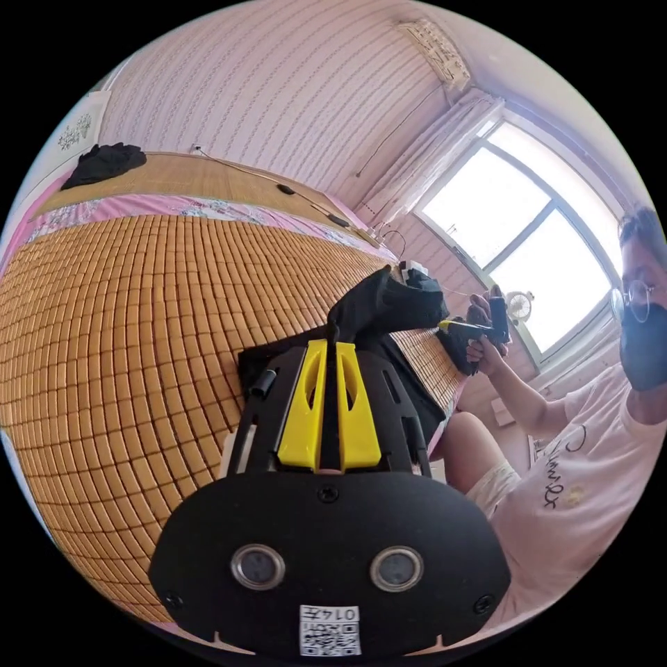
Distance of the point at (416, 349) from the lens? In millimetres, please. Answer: 603
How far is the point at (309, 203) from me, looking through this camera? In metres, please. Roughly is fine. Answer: 0.96
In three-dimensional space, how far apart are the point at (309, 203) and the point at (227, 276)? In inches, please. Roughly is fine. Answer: 36
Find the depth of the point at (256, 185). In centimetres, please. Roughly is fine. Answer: 74
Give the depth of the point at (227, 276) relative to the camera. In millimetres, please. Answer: 336
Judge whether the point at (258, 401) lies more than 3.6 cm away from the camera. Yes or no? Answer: Yes.
